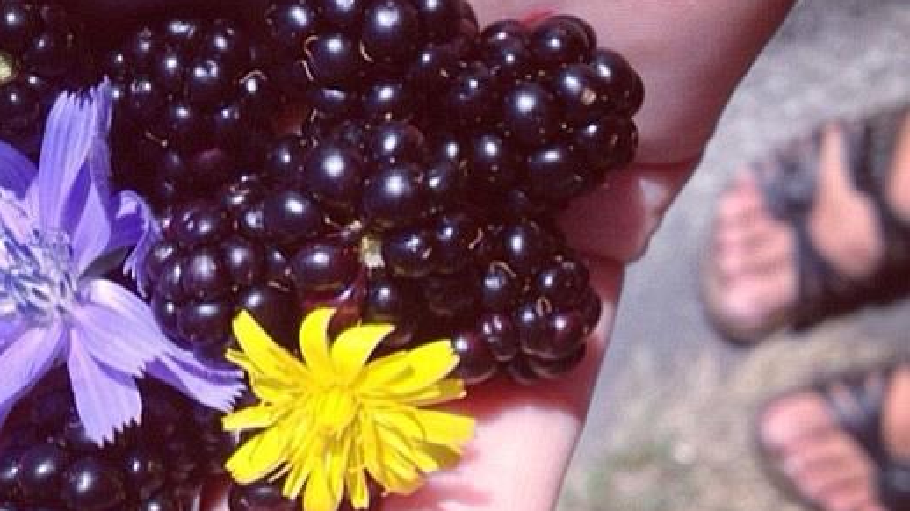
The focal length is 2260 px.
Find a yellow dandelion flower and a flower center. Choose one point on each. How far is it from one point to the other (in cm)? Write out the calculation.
Yellow dandelion flower: pixel (343, 413), depth ≈ 20.2 cm
Flower center: pixel (34, 271), depth ≈ 21.2 cm
Difference across the image ≈ 3.2 cm
Depth difference = 21.2 - 20.2 = 1.0 cm
Total distance = sqrt(difference across the image^2 + depth difference^2) = sqrt(3.2^2 + 1.0^2) = 3.4 cm
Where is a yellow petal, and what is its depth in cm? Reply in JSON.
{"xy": [411, 369], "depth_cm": 20.1}
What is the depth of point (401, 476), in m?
0.203
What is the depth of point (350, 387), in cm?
20.2
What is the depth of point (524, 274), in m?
0.202
